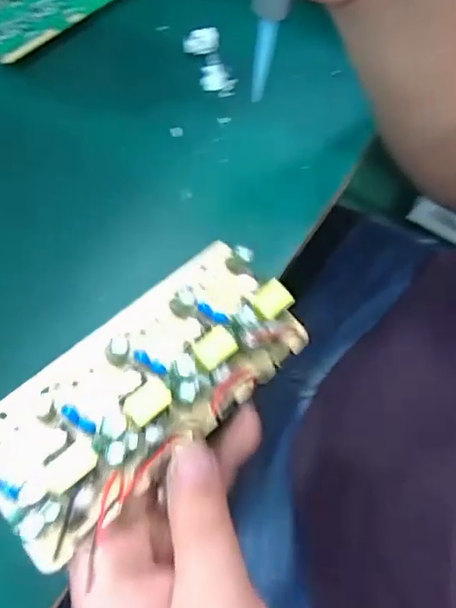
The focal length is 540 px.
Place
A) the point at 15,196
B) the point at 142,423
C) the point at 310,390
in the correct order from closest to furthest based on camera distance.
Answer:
the point at 142,423
the point at 15,196
the point at 310,390

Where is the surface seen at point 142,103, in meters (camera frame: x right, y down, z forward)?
(-0.065, -0.152, 0.393)

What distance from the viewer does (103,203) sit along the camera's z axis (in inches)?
15.18

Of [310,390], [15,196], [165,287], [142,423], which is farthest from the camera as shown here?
[310,390]

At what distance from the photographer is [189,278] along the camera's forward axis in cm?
24.6

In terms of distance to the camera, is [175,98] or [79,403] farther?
[175,98]

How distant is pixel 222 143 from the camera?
393mm

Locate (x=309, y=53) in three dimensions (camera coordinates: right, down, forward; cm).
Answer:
(6.2, -19.2, 40.5)

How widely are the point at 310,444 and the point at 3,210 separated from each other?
0.908ft

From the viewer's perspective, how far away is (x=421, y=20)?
11.78 inches

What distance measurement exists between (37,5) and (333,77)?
23.9 centimetres

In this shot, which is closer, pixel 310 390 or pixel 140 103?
pixel 140 103

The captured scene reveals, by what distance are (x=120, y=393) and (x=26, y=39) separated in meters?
0.31

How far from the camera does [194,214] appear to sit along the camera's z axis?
0.39m

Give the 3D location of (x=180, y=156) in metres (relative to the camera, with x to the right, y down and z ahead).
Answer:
(-0.035, -0.109, 0.388)

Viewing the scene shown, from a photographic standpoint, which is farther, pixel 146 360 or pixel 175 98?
pixel 175 98

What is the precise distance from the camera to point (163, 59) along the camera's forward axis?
407 millimetres

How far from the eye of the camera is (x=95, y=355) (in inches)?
8.67

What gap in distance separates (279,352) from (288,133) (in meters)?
0.21

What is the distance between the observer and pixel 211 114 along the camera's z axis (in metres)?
0.40

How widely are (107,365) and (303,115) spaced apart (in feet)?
0.88

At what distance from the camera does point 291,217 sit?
0.40 meters
